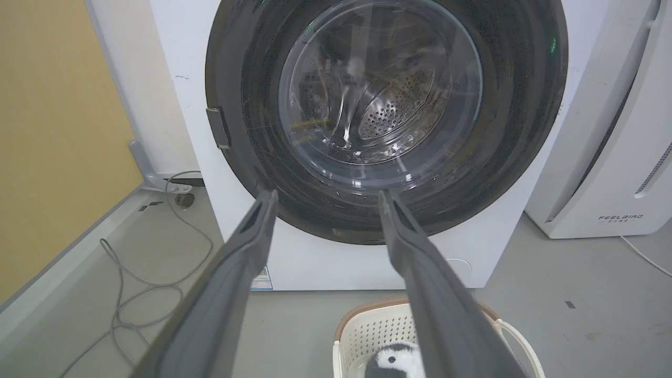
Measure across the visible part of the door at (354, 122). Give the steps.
Actual size ~ 48.3 cm
Endpoints: (210, 122), (553, 122)
Apparent size = 553 - 210 = 343 px
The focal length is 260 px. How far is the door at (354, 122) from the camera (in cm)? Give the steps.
Depth = focal length * actual size / apparent size = 260 * 48.3 / 343 = 36.6 cm
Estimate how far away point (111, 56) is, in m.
0.833
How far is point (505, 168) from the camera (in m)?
0.392
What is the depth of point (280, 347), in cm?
55.3
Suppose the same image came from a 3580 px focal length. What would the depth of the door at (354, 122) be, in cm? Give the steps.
Depth = focal length * actual size / apparent size = 3580 * 48.3 / 343 = 504.1 cm
